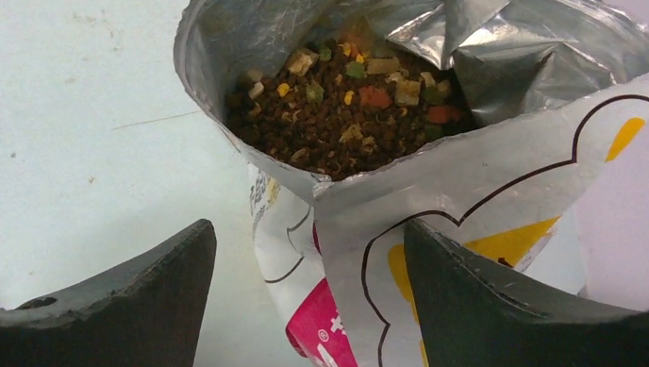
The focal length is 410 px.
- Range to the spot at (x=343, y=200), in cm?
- about 13.3 centimeters
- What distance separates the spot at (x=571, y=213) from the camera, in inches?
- about 26.2 inches
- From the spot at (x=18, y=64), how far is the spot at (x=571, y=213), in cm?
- about 73.5 centimeters
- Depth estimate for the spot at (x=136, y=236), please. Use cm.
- about 27.8 centimeters
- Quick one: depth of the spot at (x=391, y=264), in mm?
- about 151 millimeters
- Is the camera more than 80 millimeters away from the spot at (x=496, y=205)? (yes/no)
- yes
